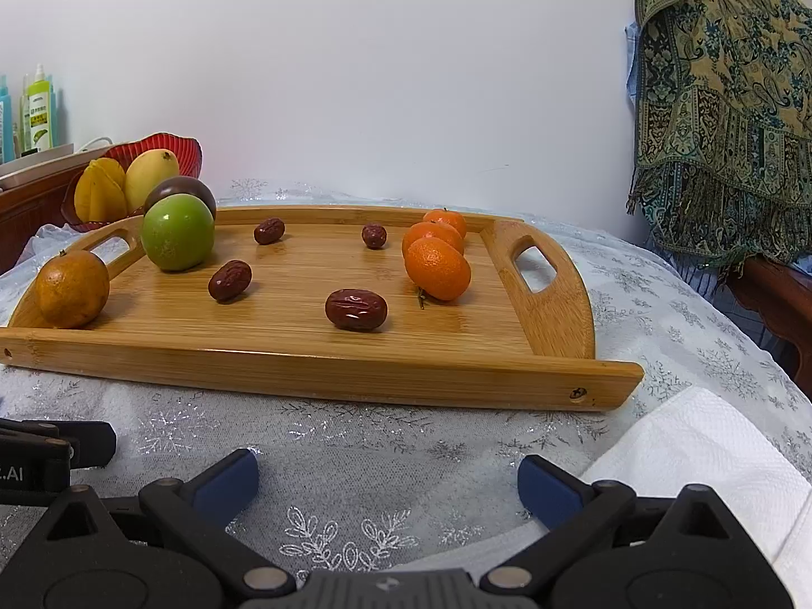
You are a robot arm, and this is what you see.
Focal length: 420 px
Assess: is the small orange at 433,264 too wide for a finger spread of 0.05 m?
1: No 2: Yes
1
Using the wrist camera's axes, express the position of the tray at 504,320 relative to the green apple at 177,226 as left/right, up/down and forward/back distances.
1: 0.220 m right, 0.072 m up, 0.023 m back 2: 0.220 m left, 0.072 m down, 0.023 m back 3: 0.220 m right, 0.072 m down, 0.023 m back 4: 0.220 m left, 0.072 m up, 0.023 m back
3
right or left: where does the small orange at 433,264 have to go to get to the green apple?
1: right 2: left
2
